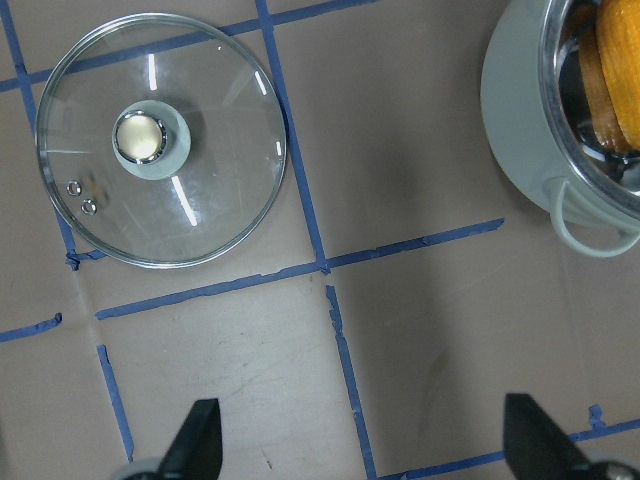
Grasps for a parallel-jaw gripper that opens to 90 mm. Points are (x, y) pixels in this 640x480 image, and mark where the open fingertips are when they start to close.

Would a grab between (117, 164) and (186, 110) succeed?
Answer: Yes

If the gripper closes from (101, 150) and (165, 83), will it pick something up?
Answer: No

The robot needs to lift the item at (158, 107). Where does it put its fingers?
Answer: [[146, 191], [169, 91]]

